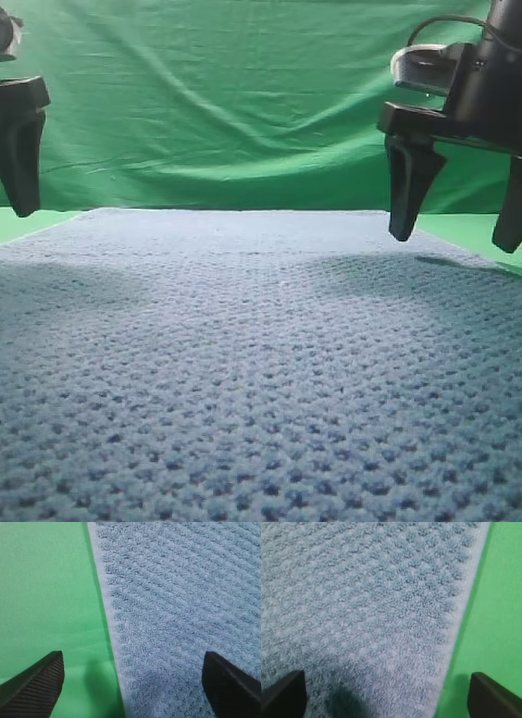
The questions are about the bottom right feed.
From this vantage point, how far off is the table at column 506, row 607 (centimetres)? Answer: 13.1cm.
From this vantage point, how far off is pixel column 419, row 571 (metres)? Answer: 0.134m.
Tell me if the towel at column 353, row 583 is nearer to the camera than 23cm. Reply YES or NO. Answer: YES.
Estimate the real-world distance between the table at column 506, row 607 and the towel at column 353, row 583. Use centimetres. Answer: 8.6cm.
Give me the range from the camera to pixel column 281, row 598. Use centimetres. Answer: 14.4cm.
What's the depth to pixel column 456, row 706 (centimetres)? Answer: 13.7cm.
